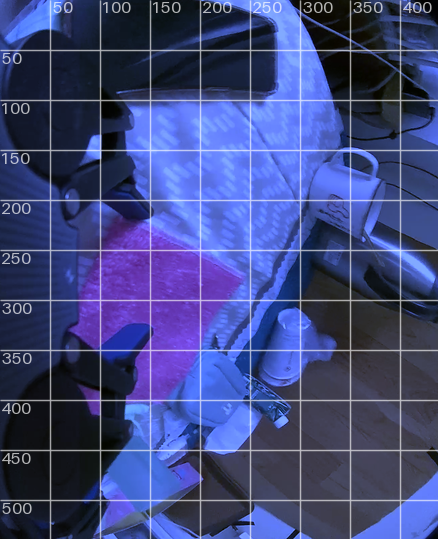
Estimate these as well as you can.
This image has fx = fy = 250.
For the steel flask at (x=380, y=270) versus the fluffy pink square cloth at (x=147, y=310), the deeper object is the steel flask.
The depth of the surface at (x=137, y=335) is 12.2 centimetres.
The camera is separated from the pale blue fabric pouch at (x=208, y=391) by 27.3 centimetres.
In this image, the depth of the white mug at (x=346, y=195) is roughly 24.7 centimetres.
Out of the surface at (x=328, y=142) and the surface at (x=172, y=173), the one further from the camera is the surface at (x=328, y=142).
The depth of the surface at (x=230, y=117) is 15.9 centimetres.
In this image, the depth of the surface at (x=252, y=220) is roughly 23.4 centimetres.
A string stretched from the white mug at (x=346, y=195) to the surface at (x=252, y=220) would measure 12.5 centimetres.
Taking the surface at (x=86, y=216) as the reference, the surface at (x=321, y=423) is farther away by 31.2 centimetres.
